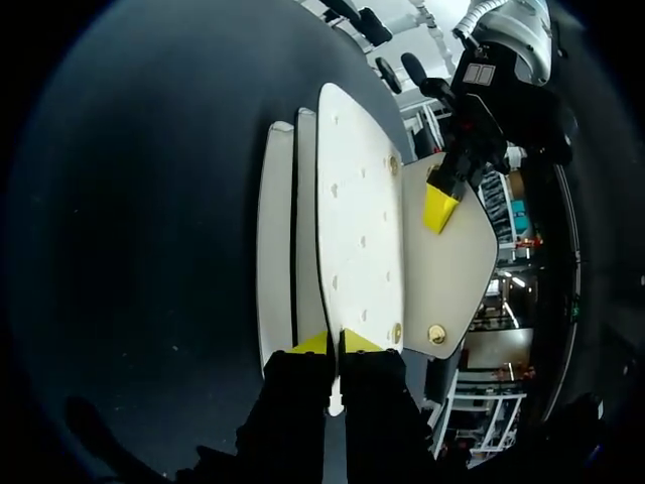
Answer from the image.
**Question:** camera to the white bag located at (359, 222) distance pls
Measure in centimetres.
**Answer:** 13.3cm

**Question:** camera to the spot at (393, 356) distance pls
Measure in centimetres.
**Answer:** 7.8cm

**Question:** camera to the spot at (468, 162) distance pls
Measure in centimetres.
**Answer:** 13.8cm

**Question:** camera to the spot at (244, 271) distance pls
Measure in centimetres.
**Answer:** 12.3cm

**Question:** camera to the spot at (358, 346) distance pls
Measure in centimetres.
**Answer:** 8.9cm

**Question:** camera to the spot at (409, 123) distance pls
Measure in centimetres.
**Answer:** 98.9cm

